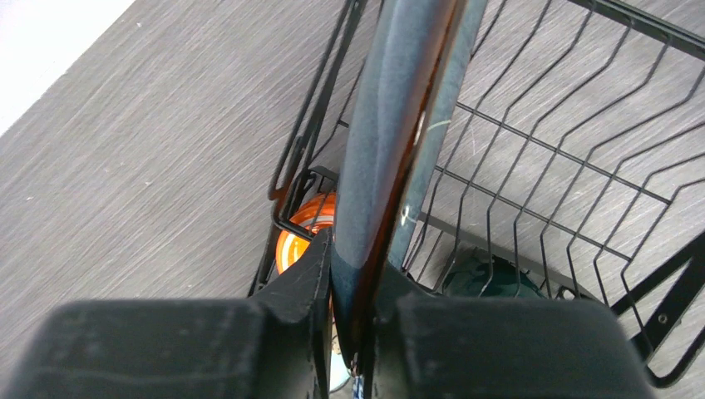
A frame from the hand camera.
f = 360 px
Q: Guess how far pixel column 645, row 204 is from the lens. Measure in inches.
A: 13 in or so.
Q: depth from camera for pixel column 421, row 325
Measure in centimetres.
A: It's 4 cm away.
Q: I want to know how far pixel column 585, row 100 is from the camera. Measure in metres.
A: Somewhere near 0.33 m.
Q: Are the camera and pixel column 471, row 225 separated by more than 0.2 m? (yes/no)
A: Yes.
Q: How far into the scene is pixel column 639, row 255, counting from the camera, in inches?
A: 13 in from the camera.
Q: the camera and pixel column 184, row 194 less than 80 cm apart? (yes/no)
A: Yes.
